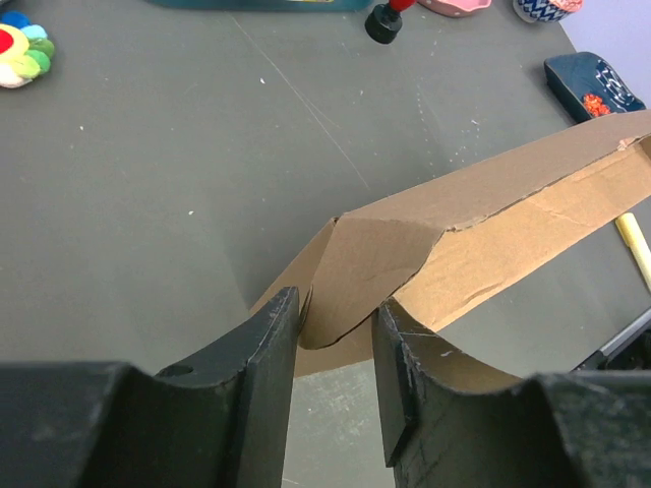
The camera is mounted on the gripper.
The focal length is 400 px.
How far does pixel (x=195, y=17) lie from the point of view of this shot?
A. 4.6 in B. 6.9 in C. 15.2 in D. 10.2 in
C. 15.2 in

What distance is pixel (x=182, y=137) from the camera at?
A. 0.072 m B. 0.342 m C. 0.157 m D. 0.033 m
B. 0.342 m

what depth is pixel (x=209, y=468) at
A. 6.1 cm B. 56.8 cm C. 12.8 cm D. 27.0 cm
A. 6.1 cm

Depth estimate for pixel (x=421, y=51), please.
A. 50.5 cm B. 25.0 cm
A. 50.5 cm

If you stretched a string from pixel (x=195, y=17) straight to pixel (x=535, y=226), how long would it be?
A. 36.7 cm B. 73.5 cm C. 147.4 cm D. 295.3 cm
A. 36.7 cm

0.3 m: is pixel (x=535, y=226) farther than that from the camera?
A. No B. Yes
A. No

